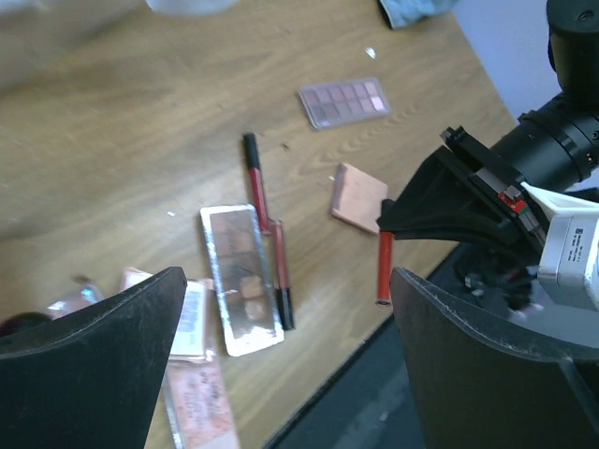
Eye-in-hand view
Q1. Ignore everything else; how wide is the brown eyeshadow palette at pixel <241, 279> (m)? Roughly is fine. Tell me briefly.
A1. It measures about 0.05 m.

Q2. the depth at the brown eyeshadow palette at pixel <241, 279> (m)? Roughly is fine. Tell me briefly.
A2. Approximately 0.32 m.

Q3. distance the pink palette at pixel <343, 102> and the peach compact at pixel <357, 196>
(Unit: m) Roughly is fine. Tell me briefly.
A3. Roughly 0.13 m.

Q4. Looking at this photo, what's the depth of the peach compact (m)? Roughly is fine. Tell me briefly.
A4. Roughly 0.41 m.

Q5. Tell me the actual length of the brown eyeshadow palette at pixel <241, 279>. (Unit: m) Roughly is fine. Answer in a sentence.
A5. I'd put the brown eyeshadow palette at pixel <241, 279> at 0.13 m.

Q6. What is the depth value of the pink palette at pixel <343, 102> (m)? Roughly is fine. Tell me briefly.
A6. 0.45 m.

